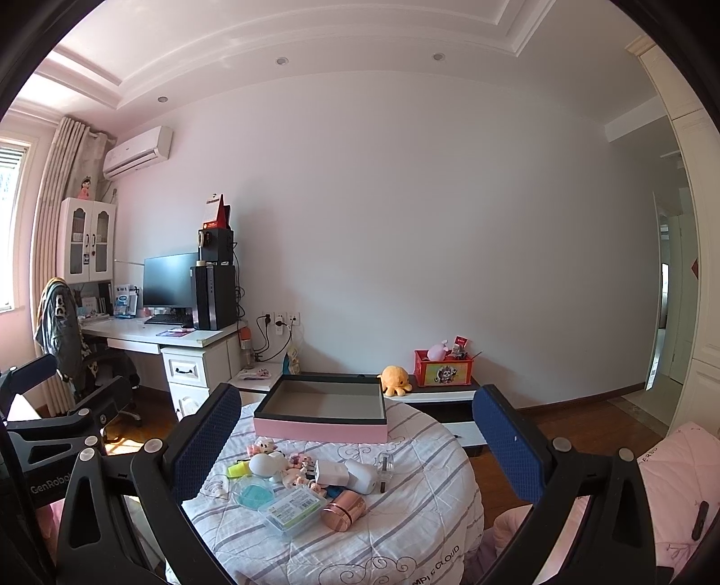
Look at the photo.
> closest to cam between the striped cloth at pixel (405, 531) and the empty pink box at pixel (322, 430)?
the striped cloth
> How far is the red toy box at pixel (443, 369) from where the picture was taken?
151cm
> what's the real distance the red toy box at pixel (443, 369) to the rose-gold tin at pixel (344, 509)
131cm
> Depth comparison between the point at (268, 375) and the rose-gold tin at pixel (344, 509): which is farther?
the point at (268, 375)
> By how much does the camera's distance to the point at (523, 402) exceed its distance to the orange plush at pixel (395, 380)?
29cm
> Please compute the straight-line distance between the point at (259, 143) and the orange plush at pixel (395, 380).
179cm
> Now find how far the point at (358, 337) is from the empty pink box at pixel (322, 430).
121cm
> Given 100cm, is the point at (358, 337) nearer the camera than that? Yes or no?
no
